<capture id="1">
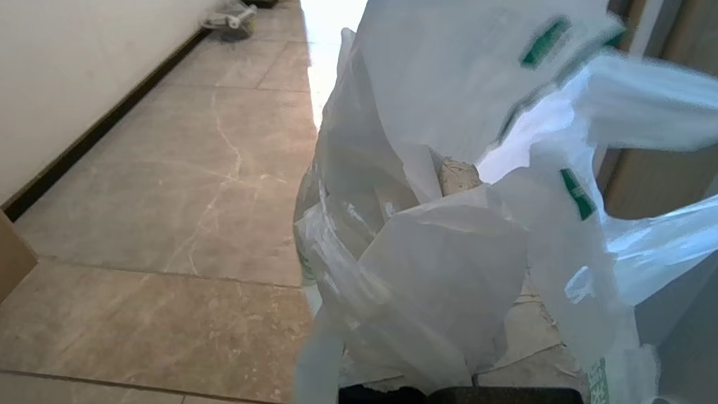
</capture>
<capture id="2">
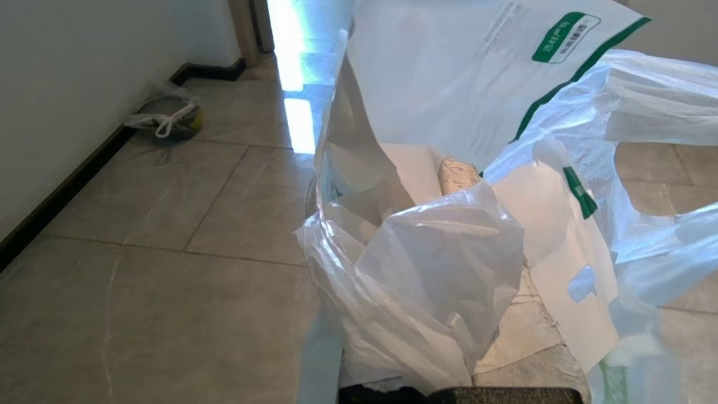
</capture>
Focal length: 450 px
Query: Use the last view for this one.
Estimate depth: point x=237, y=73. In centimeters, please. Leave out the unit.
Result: 165
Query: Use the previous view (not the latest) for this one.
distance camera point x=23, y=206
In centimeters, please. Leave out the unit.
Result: 121
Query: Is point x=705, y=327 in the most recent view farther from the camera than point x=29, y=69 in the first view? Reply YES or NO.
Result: NO
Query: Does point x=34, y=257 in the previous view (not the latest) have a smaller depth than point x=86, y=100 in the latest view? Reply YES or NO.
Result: YES
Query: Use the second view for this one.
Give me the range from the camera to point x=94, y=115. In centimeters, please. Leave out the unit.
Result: 127
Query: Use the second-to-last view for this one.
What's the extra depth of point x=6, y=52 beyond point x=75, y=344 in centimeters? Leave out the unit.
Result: 23
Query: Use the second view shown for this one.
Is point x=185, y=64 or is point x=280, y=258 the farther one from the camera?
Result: point x=185, y=64
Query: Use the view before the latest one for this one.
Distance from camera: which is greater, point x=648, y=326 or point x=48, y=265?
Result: point x=48, y=265
